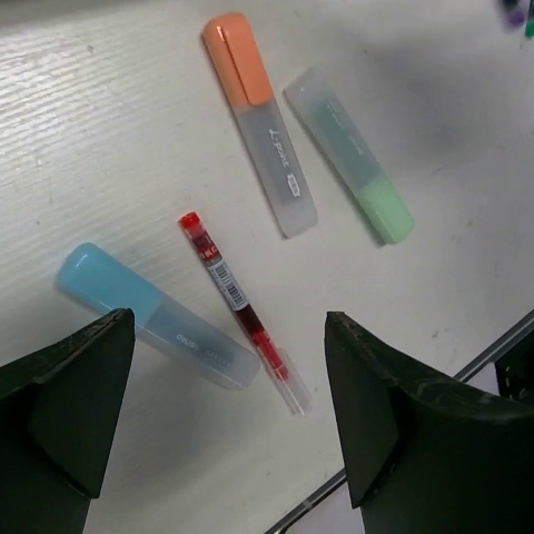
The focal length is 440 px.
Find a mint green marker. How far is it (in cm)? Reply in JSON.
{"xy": [348, 156], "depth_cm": 25.2}
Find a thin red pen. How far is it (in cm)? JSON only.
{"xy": [241, 313], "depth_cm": 24.1}
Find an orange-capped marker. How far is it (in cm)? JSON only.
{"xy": [259, 124], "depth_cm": 22.5}
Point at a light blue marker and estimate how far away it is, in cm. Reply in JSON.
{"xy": [157, 315], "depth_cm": 21.1}
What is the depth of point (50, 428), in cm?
8.8
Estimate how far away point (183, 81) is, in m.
0.216
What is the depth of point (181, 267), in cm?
22.8
